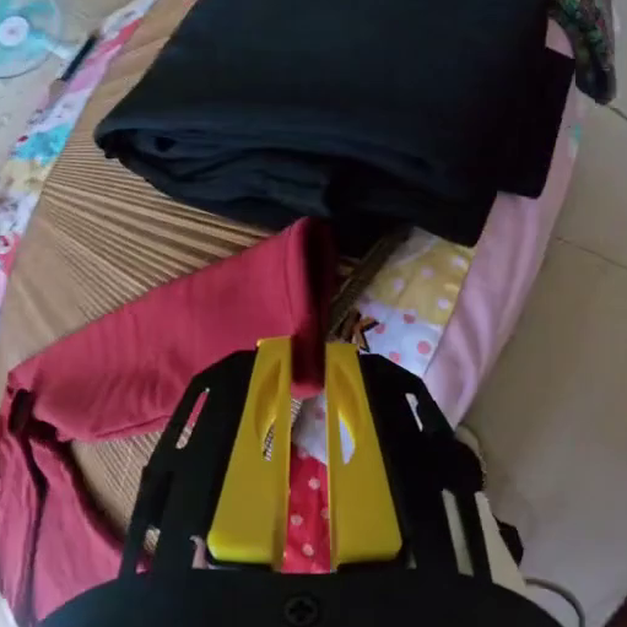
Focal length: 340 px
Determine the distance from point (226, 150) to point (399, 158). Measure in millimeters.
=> roughly 120mm
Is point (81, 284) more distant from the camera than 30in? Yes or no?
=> no
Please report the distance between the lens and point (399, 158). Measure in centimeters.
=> roughly 15.8cm
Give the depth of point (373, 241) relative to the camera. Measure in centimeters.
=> roughly 21.1cm
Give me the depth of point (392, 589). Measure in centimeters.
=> roughly 4.3cm
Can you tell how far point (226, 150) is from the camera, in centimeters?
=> roughly 21.4cm
